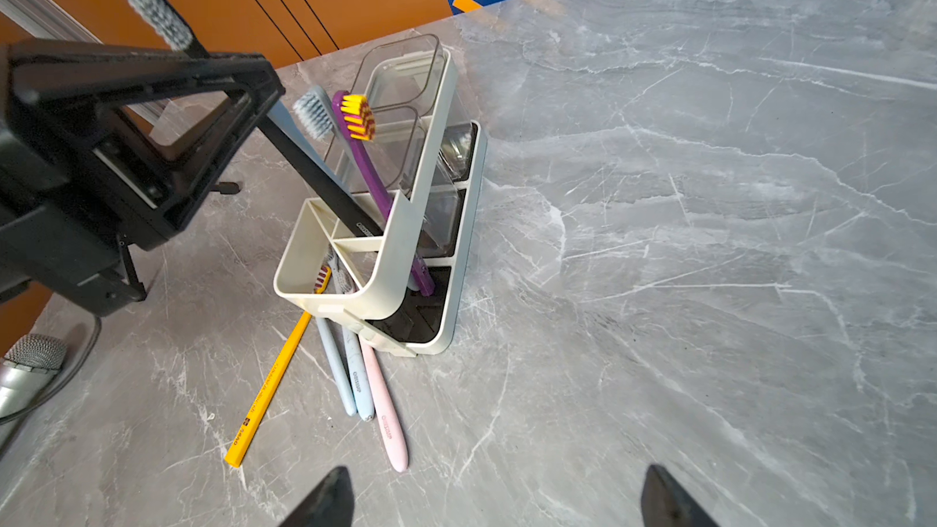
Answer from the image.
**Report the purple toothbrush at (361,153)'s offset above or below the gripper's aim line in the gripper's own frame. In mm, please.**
up: 43 mm

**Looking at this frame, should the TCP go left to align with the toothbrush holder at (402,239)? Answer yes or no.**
yes

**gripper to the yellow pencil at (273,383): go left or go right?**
left

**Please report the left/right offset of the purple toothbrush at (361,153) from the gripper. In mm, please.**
left: 76 mm

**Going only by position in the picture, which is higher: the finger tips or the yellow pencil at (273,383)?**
the yellow pencil at (273,383)

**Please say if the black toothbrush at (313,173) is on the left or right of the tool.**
left

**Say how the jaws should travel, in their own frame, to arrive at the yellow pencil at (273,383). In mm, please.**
left: 206 mm, down: 162 mm, forward: 210 mm

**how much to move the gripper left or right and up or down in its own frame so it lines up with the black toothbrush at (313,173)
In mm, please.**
left: 107 mm, up: 32 mm

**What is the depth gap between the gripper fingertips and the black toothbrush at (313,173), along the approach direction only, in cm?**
15.7 cm

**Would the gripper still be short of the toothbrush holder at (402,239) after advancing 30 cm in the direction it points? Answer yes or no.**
no

